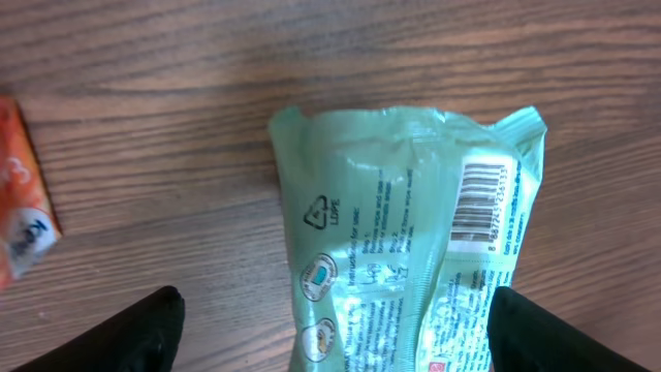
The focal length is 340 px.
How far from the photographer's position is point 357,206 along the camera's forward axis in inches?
3.44

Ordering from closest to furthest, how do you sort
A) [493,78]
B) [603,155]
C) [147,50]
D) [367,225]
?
1. [367,225]
2. [147,50]
3. [493,78]
4. [603,155]

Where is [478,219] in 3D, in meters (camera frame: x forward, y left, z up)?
(0.096, -0.042, -0.009)

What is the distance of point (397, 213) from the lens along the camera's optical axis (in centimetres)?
8.9

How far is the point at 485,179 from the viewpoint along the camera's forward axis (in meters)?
0.093

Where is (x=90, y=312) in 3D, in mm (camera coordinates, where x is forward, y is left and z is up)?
(198, 144, -75)

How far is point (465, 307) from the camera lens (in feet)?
0.339

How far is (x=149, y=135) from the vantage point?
0.169m

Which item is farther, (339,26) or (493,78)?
(493,78)

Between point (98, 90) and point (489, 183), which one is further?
point (98, 90)

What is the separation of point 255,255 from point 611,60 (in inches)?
9.57

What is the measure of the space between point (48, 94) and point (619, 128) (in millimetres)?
325

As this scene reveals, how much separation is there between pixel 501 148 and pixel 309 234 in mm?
58

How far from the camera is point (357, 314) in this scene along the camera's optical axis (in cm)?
9.7

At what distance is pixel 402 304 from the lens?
99 millimetres

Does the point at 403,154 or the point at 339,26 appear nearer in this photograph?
the point at 403,154

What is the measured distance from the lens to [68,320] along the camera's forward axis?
0.648 feet

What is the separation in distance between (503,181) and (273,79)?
121mm

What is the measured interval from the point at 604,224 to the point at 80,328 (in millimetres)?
358

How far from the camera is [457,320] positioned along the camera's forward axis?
10.5cm

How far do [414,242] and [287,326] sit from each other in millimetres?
163

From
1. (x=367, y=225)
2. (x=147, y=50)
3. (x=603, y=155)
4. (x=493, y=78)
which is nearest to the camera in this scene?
(x=367, y=225)

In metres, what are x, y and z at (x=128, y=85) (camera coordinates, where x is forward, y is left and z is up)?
(0.160, 0.097, 0.049)
